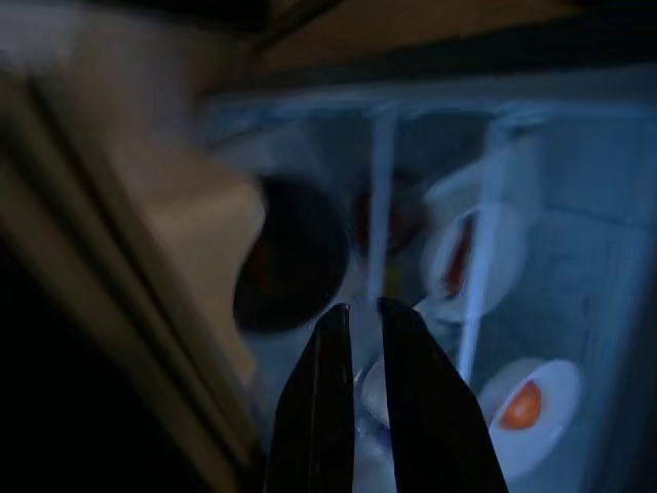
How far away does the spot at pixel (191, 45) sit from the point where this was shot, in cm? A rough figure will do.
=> 83 cm or so.
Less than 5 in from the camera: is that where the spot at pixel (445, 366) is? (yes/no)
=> Yes
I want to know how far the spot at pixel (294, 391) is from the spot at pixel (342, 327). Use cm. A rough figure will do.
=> About 2 cm, straight-line.
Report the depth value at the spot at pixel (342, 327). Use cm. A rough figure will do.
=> Around 9 cm.
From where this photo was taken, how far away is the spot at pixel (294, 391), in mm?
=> That's 74 mm.
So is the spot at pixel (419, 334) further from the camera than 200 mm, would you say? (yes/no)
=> No
